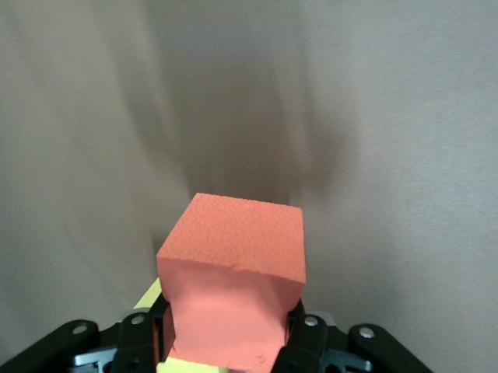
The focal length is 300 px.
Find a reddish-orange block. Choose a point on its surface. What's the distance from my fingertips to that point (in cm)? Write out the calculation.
Where the fingertips would meet: pixel (232, 303), depth ≈ 16.4 cm
Reddish-orange block: pixel (230, 258), depth ≈ 12.3 cm
Forward = object depth - fingertip depth = 12.3 - 16.4 = -4.1 cm
Right of the fingertips ≈ 0.2 cm
Down from the fingertips ≈ -3.4 cm
Straight-line distance = sqrt(forward^2 + right^2 + down^2) = sqrt((-4.1)^2 + 0.2^2 + (-3.4)^2) = 5.3 cm
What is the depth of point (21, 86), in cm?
23.6
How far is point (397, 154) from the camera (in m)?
0.164
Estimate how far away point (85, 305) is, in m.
0.313
